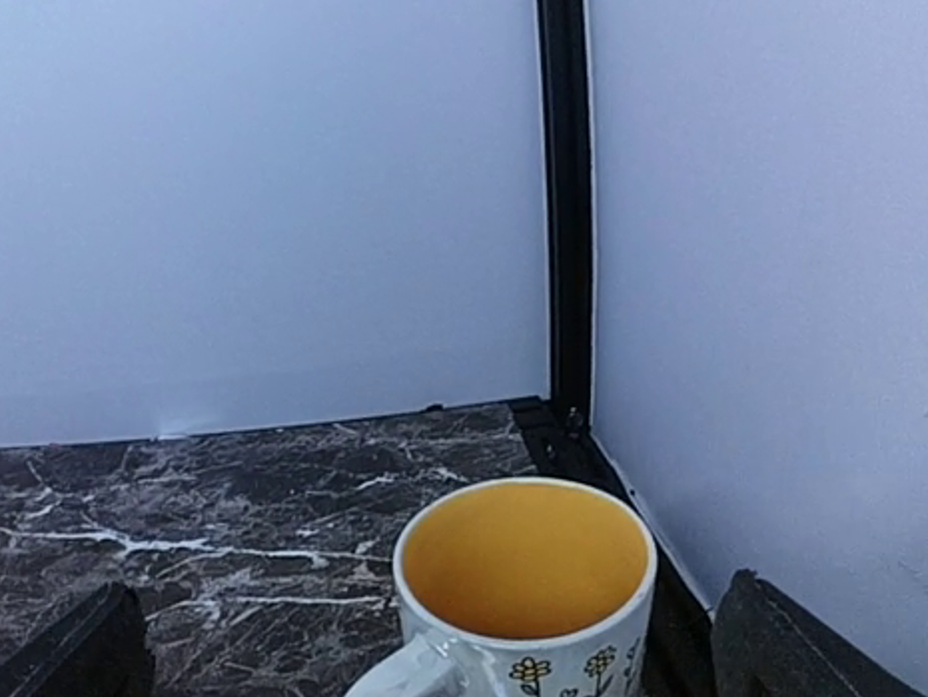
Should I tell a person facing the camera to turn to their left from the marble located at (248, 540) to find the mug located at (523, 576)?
Yes
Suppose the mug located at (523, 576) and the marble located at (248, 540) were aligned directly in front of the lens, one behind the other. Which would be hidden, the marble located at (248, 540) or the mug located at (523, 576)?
The marble
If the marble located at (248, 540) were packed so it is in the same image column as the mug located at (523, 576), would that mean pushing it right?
Yes
